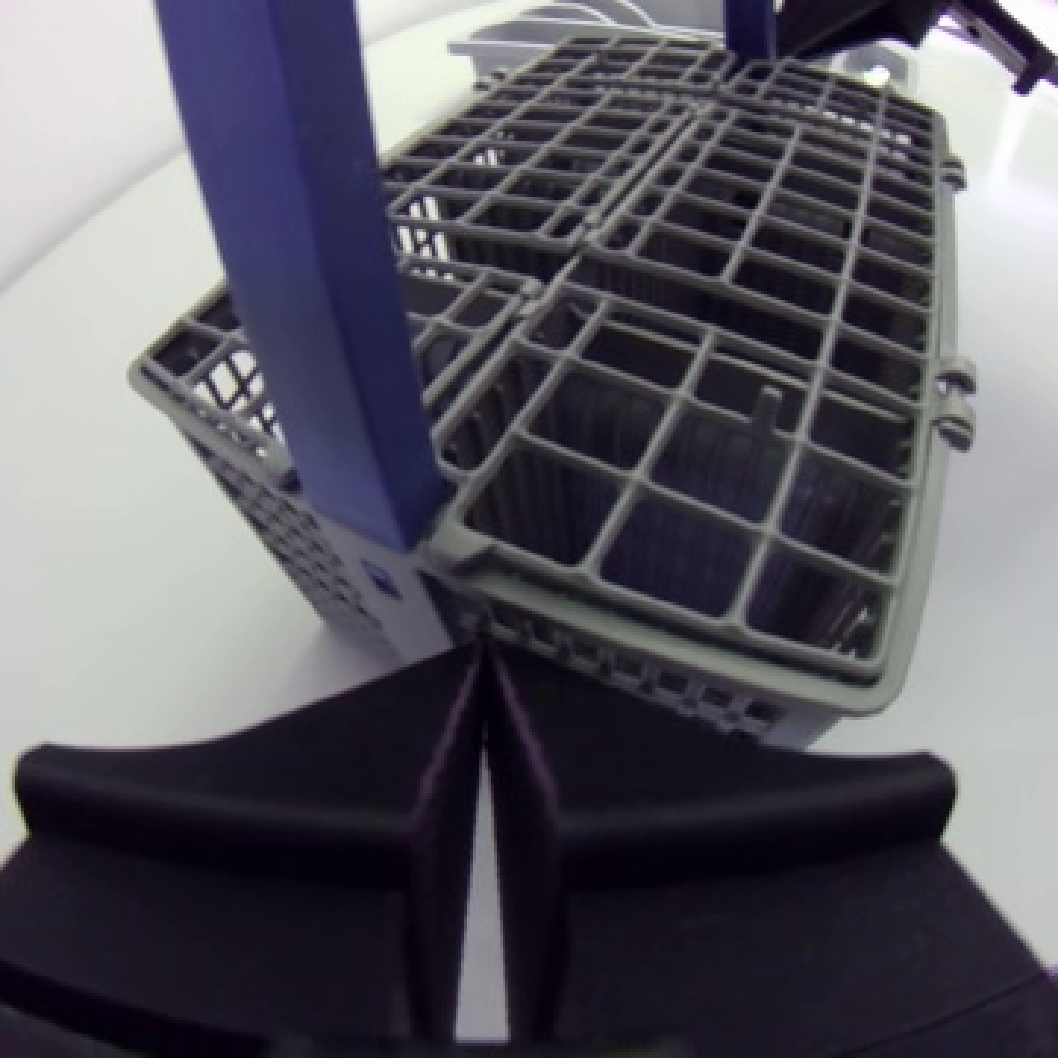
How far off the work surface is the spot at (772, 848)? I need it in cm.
14.8 cm
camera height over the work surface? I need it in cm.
19.3 cm
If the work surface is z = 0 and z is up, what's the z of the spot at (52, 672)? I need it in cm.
0.0 cm
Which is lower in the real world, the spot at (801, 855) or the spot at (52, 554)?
The spot at (52, 554)
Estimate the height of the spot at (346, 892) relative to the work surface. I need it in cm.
15.0 cm
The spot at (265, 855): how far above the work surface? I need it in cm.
15.3 cm
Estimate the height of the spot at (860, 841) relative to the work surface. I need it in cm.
14.7 cm
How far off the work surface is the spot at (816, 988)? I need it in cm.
15.1 cm
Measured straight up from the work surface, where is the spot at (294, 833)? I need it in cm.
15.4 cm
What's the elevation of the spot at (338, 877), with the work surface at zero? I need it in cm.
15.1 cm
